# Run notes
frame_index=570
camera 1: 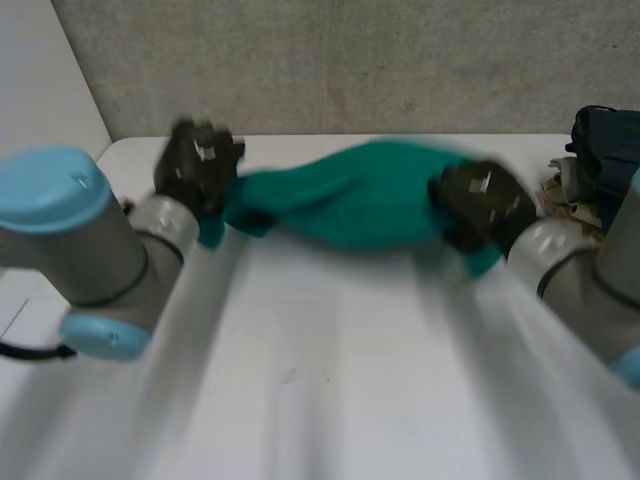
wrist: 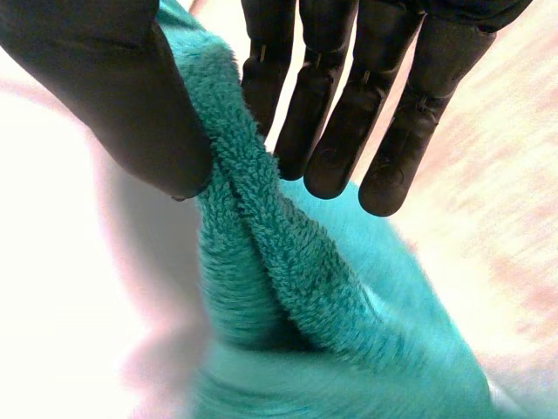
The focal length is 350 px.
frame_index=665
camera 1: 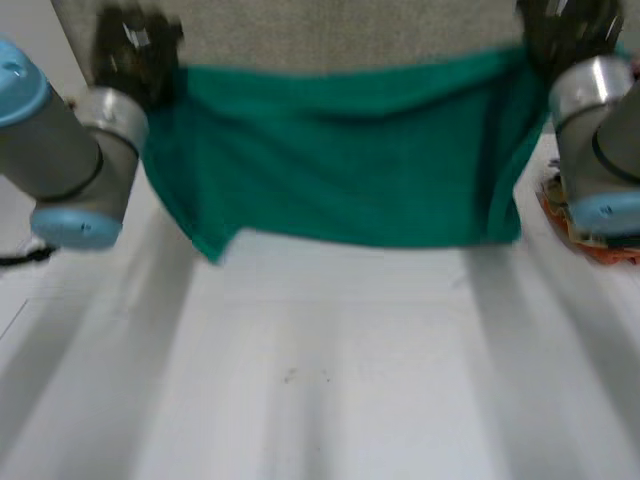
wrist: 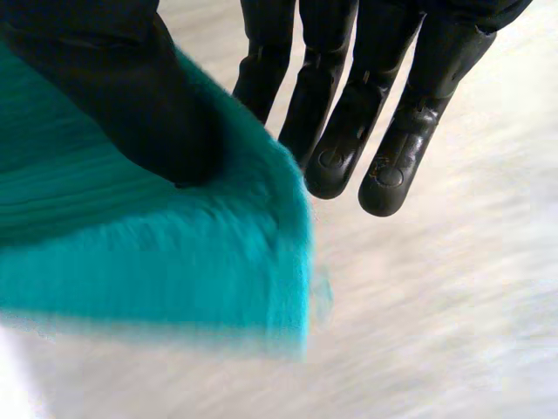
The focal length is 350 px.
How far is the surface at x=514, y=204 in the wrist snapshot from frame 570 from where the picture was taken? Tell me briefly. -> About 526 millimetres.
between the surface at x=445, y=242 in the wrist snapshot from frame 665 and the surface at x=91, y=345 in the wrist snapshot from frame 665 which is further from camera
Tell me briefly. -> The surface at x=445, y=242 in the wrist snapshot from frame 665.
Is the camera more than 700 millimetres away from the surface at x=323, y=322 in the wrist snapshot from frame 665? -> No
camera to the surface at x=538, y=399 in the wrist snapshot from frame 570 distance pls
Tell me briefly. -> I'd estimate 512 millimetres.
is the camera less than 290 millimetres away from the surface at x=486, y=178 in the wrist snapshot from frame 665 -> No
